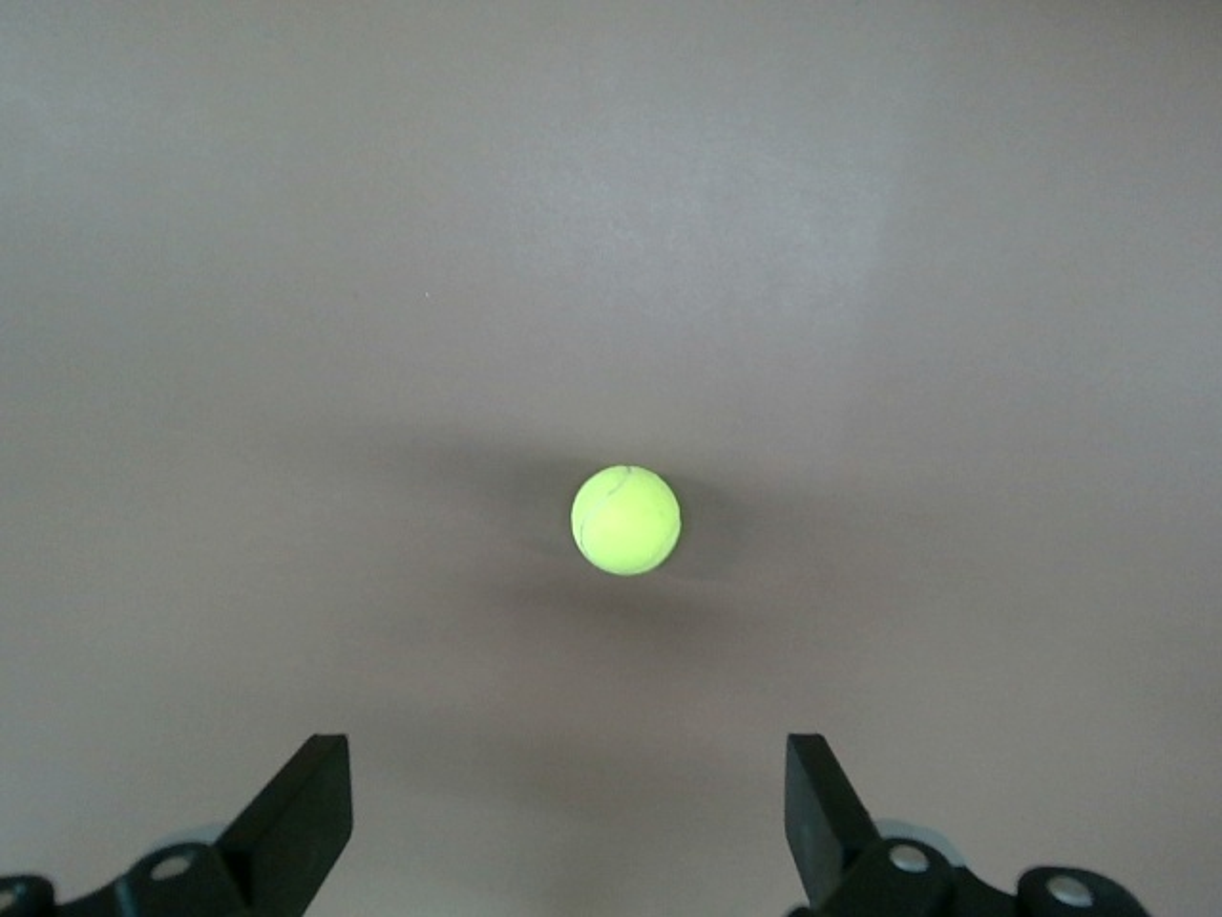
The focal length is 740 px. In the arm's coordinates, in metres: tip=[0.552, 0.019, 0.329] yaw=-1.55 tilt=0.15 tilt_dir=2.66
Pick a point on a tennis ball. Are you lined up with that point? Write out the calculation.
Tennis ball: pixel (625, 511)
Where the gripper would land: (634, 464)
Offset right in the picture ~ -0.004 m
Offset up in the picture ~ -0.022 m
Picture right, in the arm's axes = (cos(yaw), sin(yaw)) = (cos(-1.55), sin(-1.55)) = (0.021, -1.000)
Picture up, in the arm's axes = (-sin(yaw), cos(yaw)) = (1.000, 0.021)
Move = offset right * picture right + offset up * picture up = -0.004 * (0.021, -1.000) + (-0.022) * (1.000, 0.021) = (-0.022, 0.004) m
Target = tip + move = (0.552, 0.019) + (-0.022, 0.004) = (0.530, 0.023) m
Distance to move = sqrt((-0.022)**2 + 0.004**2) = 0.022 m
Lined up (within 0.02 m)? 0.022 >= 0.02, so no
